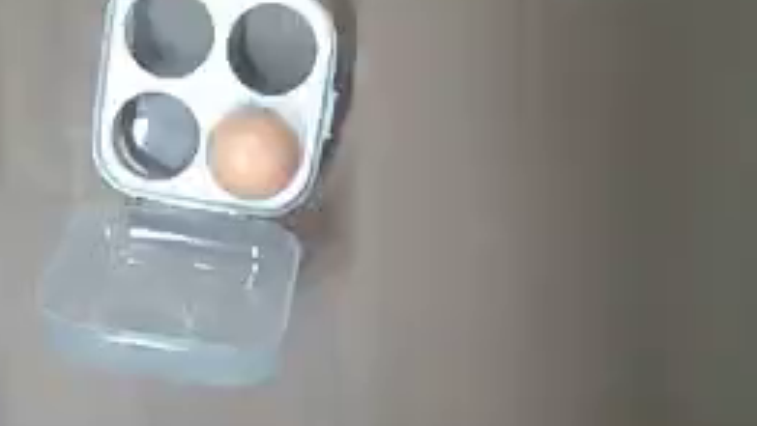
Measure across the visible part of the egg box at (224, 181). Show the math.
Physical size ≈ 9.9 cm
Edge pixels: (90, 152), (302, 199)
Size in pixels = sqrt((302 - 90)^2 + (199 - 152)^2) = 217 px
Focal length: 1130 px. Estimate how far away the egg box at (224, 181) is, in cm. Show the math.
Distance = focal length * physical size / size in pixels = 1130 * 9.9 / 217 = 51.6 cm
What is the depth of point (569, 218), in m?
0.547
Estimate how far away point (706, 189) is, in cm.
54.0
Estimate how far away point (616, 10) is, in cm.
51.9
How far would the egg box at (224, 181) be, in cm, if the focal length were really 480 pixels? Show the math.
Distance = focal length * physical size / size in pixels = 480 * 9.9 / 217 = 21.9 cm
